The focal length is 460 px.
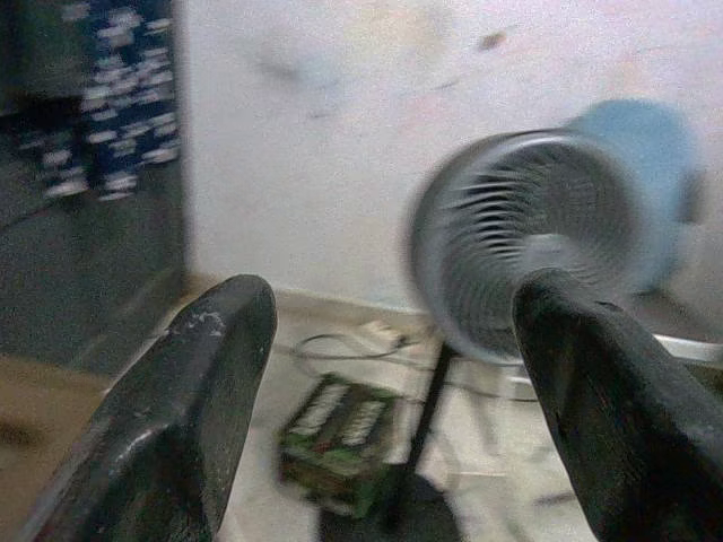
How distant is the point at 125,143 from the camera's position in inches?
29.69

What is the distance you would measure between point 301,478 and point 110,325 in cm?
52.4

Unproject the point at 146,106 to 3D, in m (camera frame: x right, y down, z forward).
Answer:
(-0.422, -0.323, 0.887)

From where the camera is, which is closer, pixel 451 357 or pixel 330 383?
pixel 451 357

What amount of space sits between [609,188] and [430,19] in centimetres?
74.2

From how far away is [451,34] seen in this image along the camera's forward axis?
1037 millimetres

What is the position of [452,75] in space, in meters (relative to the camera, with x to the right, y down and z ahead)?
(0.209, -0.467, 1.078)

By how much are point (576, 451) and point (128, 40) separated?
3.217 ft

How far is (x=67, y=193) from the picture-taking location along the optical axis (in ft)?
2.528

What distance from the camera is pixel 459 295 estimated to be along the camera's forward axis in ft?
1.613

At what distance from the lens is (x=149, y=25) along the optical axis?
2.821 ft

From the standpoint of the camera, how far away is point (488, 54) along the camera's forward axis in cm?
105.2

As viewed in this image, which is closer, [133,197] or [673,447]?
[673,447]

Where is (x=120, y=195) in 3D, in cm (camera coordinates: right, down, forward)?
(-40.6, -12.9, 76.4)

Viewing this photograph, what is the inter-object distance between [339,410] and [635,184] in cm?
67.5

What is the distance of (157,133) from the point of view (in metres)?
0.928

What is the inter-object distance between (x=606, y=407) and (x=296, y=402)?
42.60 inches

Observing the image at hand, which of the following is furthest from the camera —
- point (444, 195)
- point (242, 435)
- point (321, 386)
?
point (321, 386)

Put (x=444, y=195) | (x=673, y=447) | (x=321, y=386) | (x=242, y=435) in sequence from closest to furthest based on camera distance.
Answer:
(x=673, y=447)
(x=242, y=435)
(x=444, y=195)
(x=321, y=386)

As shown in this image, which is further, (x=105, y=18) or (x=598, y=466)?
(x=105, y=18)

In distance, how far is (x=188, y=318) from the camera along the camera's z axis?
0.072 meters

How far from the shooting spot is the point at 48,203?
2.555 feet

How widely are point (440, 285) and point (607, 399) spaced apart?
0.417 m
